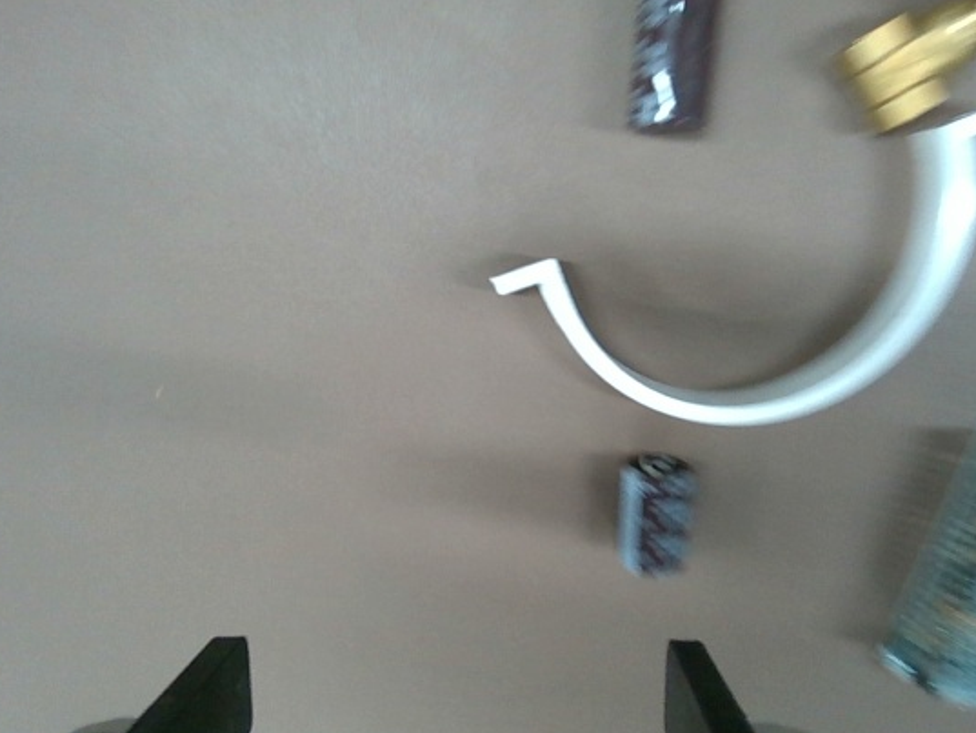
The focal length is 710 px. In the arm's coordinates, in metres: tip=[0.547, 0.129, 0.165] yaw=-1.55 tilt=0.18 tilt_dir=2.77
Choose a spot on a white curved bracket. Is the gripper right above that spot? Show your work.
White curved bracket: pixel (951, 150)
Where the gripper would land: (505, 454)
Offset right in the image ≈ 0.168 m
Offset up in the image ≈ 0.127 m
Image right, in the arm's axes = (cos(yaw), sin(yaw)) = (cos(-1.55), sin(-1.55)) = (0.021, -1.000)
Image up, in the arm's axes = (-sin(yaw), cos(yaw)) = (1.000, 0.021)
Move = offset right · image right + offset up · image up = 0.168 · (0.021, -1.000) + 0.127 · (1.000, 0.021) = (0.131, -0.165) m
New position = tip + move = (0.547, 0.129) + (0.131, -0.165) = (0.678, -0.036) m
Length of the move = √(0.131² + (-0.165)²) = 0.211 m
Lined up (within 0.02 m)? 0.211 ≥ 0.02, so no
